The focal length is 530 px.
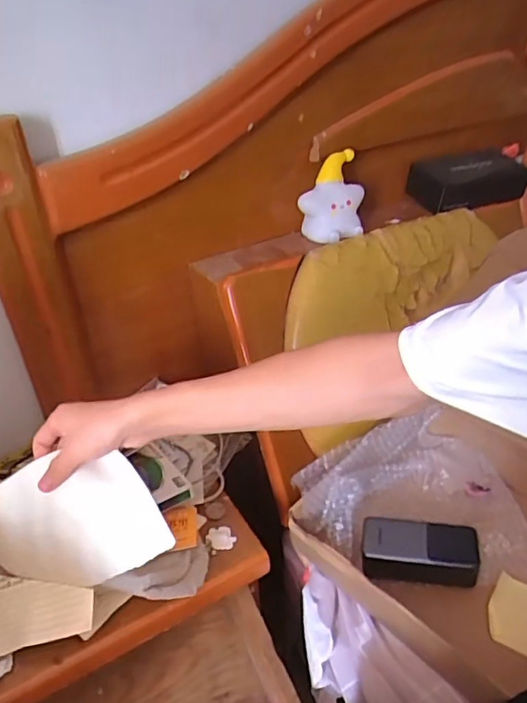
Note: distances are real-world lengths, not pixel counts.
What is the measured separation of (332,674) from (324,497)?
0.642ft

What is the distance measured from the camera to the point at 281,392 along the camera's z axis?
1.519 ft

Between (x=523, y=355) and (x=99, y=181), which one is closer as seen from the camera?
(x=523, y=355)

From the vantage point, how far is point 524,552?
0.65m

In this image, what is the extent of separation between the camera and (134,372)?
32.94 inches

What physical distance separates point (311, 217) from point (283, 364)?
1.420 feet

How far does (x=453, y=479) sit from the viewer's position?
2.423 feet

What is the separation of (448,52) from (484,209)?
0.27m

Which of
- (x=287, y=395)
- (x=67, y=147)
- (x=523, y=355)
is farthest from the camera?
(x=67, y=147)

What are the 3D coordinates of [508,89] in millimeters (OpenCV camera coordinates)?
(457, -489, 994)

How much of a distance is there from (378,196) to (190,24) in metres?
0.43

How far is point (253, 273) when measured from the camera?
2.374 ft

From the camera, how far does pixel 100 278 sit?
2.431ft

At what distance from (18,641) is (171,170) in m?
0.58

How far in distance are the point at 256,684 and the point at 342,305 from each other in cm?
50.4

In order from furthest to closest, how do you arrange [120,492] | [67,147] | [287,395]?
[67,147] → [120,492] → [287,395]

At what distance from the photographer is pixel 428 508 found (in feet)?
2.35

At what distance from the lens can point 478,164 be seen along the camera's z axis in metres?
0.94

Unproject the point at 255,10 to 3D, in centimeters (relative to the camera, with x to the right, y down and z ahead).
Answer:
(-1.0, -44.4, 69.3)

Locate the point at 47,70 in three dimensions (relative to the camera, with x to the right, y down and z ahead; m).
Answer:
(-0.233, -0.303, 0.573)

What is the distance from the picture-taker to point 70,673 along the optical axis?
0.53 metres

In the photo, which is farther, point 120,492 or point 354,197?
point 354,197

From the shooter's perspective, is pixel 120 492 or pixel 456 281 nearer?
pixel 120 492
